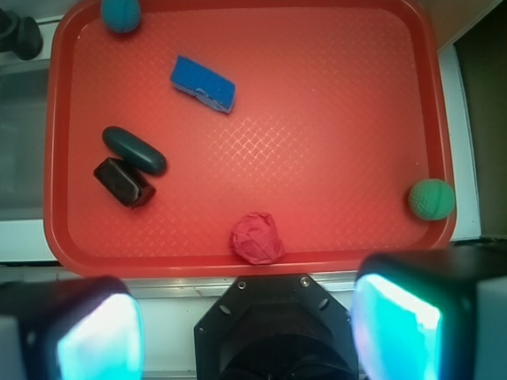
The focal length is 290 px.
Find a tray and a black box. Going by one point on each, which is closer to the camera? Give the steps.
Tray: pixel (336, 109), depth ≈ 30.8 cm
Black box: pixel (124, 181), depth ≈ 25.7 cm
Depths: 25.7 < 30.8
Closer: black box
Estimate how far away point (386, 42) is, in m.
0.316
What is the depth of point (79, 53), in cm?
30.6
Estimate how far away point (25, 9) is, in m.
0.296
